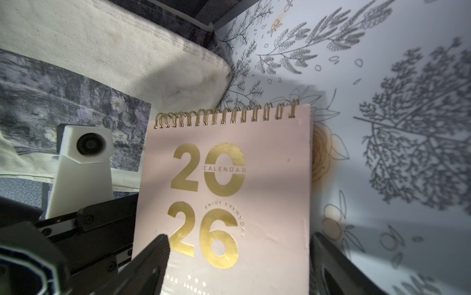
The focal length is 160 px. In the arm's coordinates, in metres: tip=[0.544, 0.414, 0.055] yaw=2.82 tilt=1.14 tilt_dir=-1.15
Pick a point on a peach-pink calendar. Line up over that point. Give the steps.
Peach-pink calendar: pixel (229, 191)
Going straight down, the gripper lands at: (245, 241)
Gap right in the picture ~ -0.008 m
Gap up in the picture ~ 0.027 m
Picture right, in the arm's axes = (cos(yaw), sin(yaw)) = (cos(2.82), sin(2.82)) = (-0.949, 0.316)
Picture up, in the arm's axes = (-sin(yaw), cos(yaw)) = (-0.316, -0.949)
Move = gap right * picture right + gap up * picture up = -0.008 * (-0.949, 0.316) + 0.027 * (-0.316, -0.949) = (-0.001, -0.028) m
Goal = tip + move = (0.544, 0.414) + (-0.001, -0.028) = (0.543, 0.386) m
Distance to move = sqrt((-0.001)**2 + (-0.028)**2) = 0.028 m
Lined up before moving (within 0.02 m)? 0.028 >= 0.02, so no
